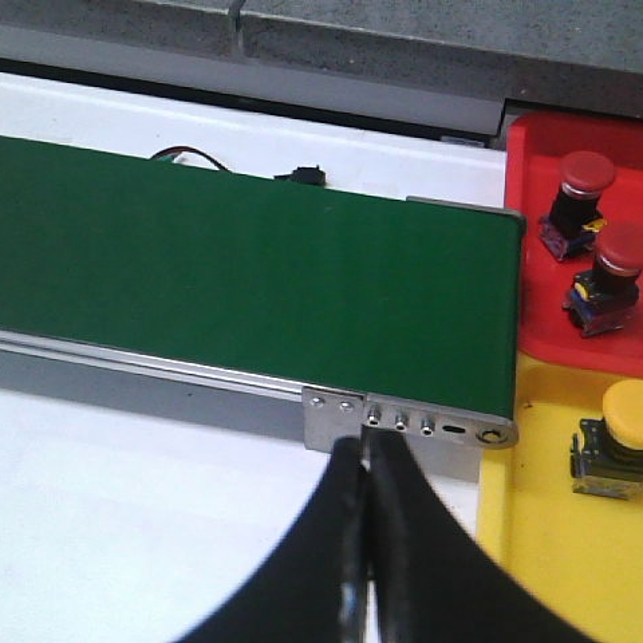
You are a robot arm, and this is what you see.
Suppose a robot drags the red button seen at (588, 170) a little to the left. Relative to the image, is that toward the centre or away from the centre?
=> toward the centre
Once the picture is rotated 180 degrees, which would have the larger top-origin y pixel value, the red button seen at (588, 170) or the yellow button seen at (642, 415)?
=> the red button
Do you disagree or agree: the gripper isn't to the left of the red button seen at (588, 170) in the wrist camera image.
=> disagree
In a top-to-bottom list of what's in the photo, would the red button seen at (588, 170) be placed after the yellow button seen at (642, 415)?
=> no
